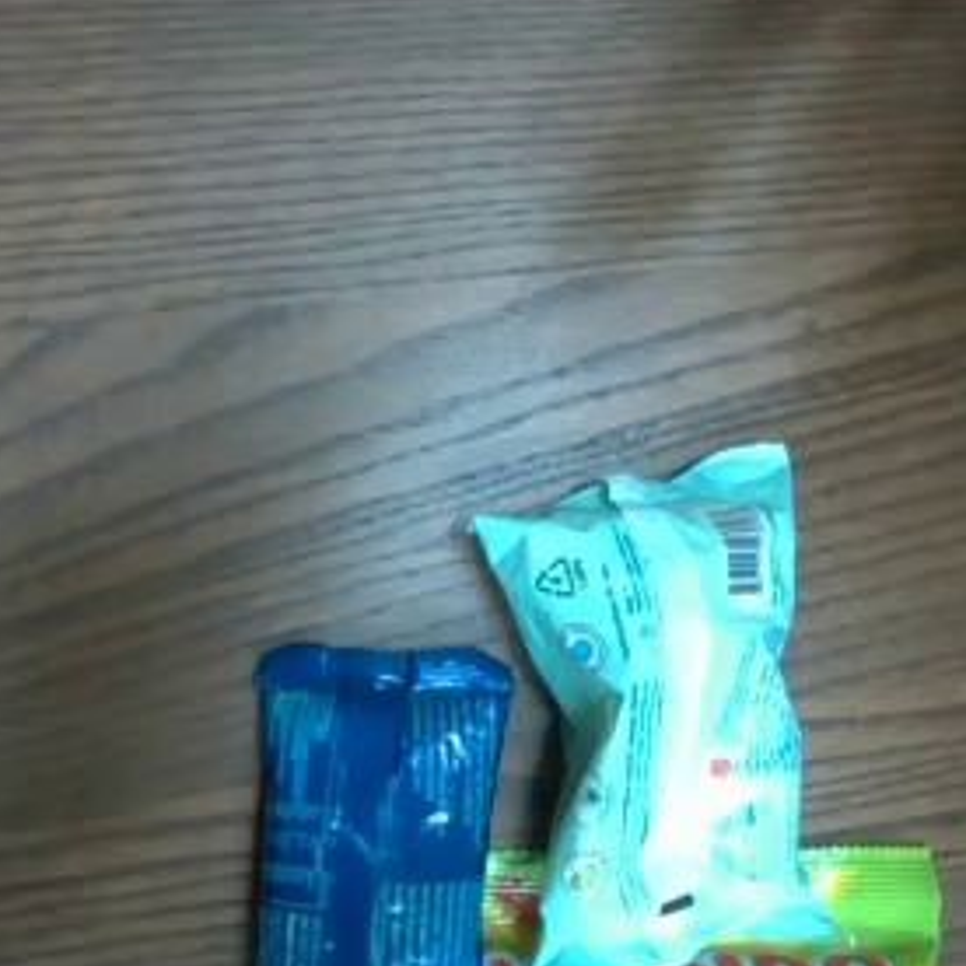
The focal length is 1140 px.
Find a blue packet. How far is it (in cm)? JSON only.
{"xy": [386, 715], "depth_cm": 27.4}
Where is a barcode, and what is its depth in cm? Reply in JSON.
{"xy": [736, 523], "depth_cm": 27.7}
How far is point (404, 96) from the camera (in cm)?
28.5
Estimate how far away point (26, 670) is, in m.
0.276
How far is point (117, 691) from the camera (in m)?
0.280
